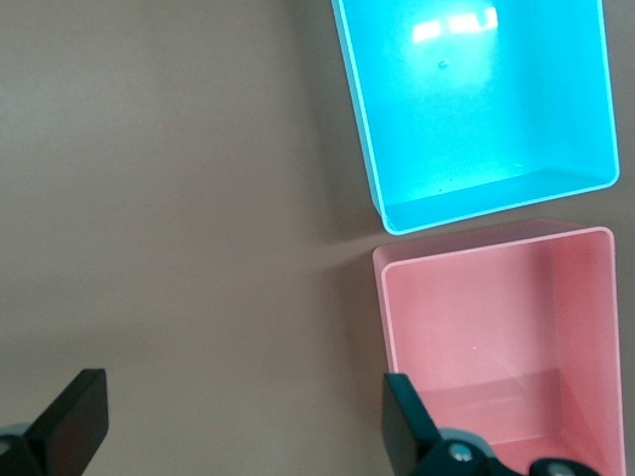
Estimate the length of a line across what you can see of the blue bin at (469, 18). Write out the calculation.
Real size ≈ 24.4 cm
Edges: (349, 78), (606, 51)
Size in the image = sqrt((606 - 349)^2 + (78 - 51)^2) = 258 px
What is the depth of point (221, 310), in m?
0.591
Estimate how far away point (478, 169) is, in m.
0.563
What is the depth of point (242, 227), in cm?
57.4
